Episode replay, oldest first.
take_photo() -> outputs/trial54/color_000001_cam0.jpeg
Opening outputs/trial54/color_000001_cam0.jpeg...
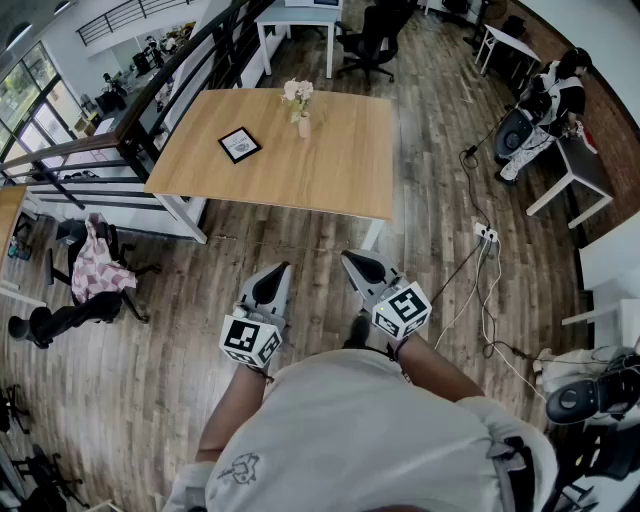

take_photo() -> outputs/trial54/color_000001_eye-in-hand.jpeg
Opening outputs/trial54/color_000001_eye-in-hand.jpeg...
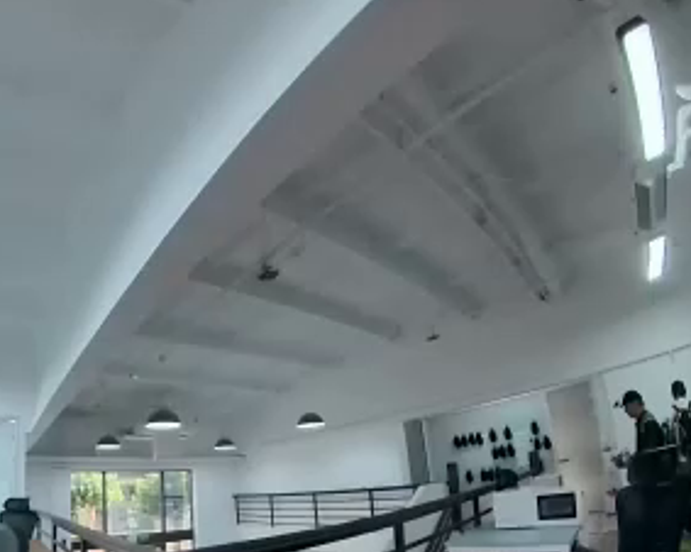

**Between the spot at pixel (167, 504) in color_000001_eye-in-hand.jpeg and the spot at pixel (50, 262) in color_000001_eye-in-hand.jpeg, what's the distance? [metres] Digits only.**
5.19

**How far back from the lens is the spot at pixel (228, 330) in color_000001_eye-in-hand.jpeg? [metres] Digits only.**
5.34

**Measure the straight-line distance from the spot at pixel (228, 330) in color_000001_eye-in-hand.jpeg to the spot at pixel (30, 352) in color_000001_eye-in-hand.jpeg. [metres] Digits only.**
3.02

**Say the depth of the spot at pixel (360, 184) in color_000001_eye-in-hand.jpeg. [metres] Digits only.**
3.41

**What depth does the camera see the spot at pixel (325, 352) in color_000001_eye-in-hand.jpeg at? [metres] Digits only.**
6.94

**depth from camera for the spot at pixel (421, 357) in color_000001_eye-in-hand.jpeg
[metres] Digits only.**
7.01

